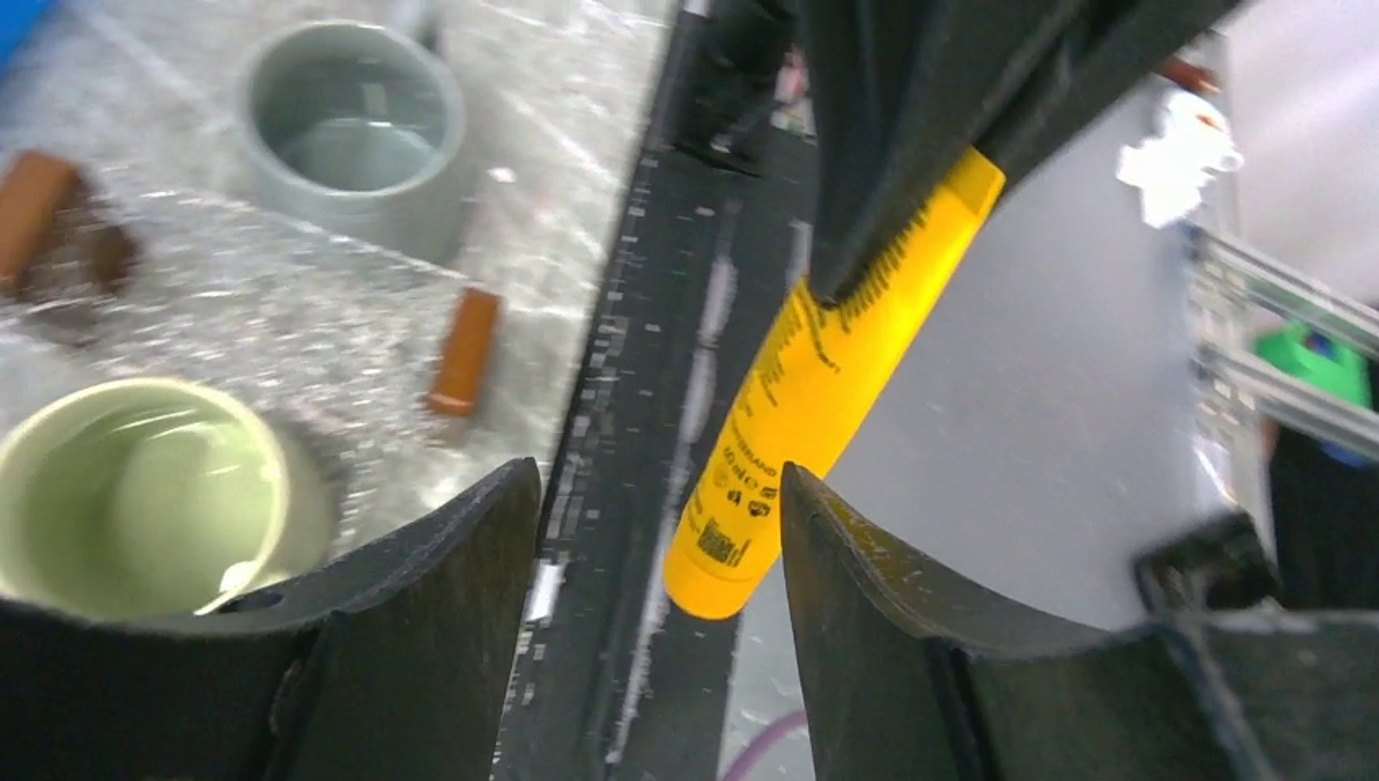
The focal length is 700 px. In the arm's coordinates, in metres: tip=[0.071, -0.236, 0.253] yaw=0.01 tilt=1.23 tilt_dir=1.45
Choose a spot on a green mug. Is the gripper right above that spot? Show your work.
Green mug: at (169, 503)
Where the gripper would land: (517, 565)
Error right in the image ≈ -0.157 m
Error up in the image ≈ 0.020 m
Image right, in the arm's axes = (cos(yaw), sin(yaw)) = (cos(0.01), sin(0.01)) = (1.000, 0.010)
Image up, in the arm's axes = (-sin(yaw), cos(yaw)) = (-0.010, 1.000)
Move = error right × image right + error up × image up = -0.157 × (1.000, 0.010) + 0.020 × (-0.010, 1.000) = (-0.157, 0.018) m
Target = tip + move = (0.071, -0.236) + (-0.157, 0.018) = (-0.086, -0.218) m
Length of the move = √((-0.157)² + 0.018²) = 0.158 m
Lined up (within 0.02 m)? 0.158 ≥ 0.02, so no
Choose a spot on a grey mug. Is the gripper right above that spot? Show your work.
Grey mug: at (352, 104)
Where the gripper would land: (517, 565)
Error right in the image ≈ -0.110 m
Error up in the image ≈ 0.223 m
Image right, in the arm's axes = (cos(yaw), sin(yaw)) = (cos(0.01), sin(0.01)) = (1.000, 0.010)
Image up, in the arm's axes = (-sin(yaw), cos(yaw)) = (-0.010, 1.000)
Move = error right × image right + error up × image up = -0.110 × (1.000, 0.010) + 0.223 × (-0.010, 1.000) = (-0.112, 0.222) m
Target = tip + move = (0.071, -0.236) + (-0.112, 0.222) = (-0.041, -0.014) m
Length of the move = √((-0.112)² + 0.222²) = 0.249 m
Lined up (within 0.02 m)? 0.249 ≥ 0.02, so no
